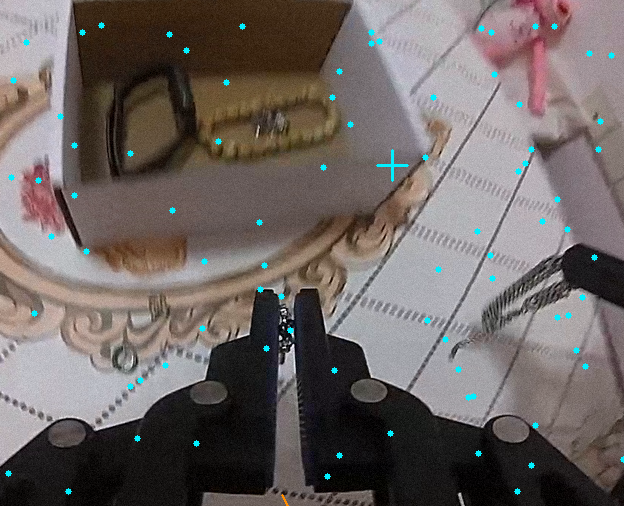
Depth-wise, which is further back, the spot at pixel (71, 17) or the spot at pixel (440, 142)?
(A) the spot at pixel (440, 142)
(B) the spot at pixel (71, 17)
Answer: A
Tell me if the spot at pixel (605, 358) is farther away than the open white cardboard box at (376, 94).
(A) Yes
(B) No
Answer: A
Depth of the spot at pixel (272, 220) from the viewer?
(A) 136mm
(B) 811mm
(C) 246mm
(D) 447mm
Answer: C
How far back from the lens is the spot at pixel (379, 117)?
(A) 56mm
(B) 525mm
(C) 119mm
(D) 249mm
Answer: D
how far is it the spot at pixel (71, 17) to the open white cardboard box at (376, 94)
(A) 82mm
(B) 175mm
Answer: B
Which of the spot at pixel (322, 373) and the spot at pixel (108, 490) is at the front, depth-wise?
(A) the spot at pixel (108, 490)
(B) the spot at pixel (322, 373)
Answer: A
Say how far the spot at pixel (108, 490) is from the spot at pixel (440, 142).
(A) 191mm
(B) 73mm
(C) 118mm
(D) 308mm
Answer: D
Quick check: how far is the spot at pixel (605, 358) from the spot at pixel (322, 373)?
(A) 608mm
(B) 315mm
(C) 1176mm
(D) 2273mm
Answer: B
